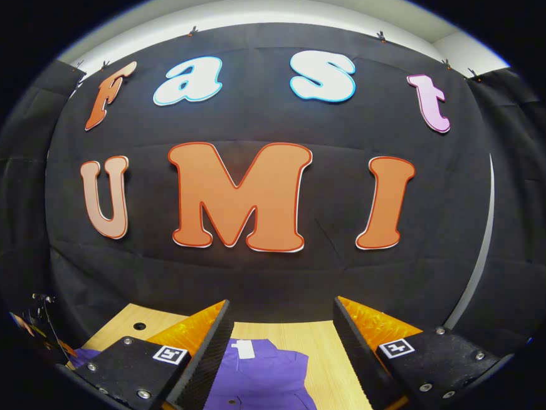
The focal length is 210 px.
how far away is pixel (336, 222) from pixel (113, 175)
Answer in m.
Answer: I'd say 0.667 meters.
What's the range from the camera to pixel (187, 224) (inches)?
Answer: Somewhere near 19.1 inches.
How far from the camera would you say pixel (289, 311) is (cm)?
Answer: I'd estimate 59.7 centimeters.
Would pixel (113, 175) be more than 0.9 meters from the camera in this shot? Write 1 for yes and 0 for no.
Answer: 0
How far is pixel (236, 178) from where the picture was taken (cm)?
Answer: Approximately 46.2 centimeters.
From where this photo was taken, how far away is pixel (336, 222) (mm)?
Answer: Its depth is about 506 millimeters.
